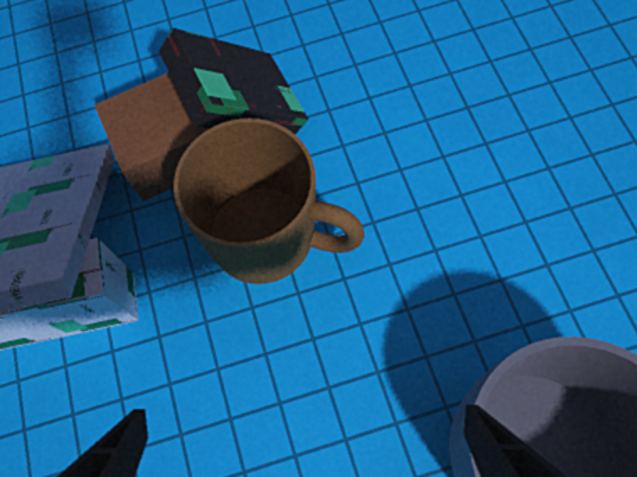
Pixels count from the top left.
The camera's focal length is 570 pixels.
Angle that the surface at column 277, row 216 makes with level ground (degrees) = 0
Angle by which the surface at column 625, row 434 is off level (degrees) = 83
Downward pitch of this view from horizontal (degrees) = 69
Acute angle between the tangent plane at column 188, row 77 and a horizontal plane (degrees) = 44
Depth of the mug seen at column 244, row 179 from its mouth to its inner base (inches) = 3
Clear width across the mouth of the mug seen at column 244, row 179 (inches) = 3
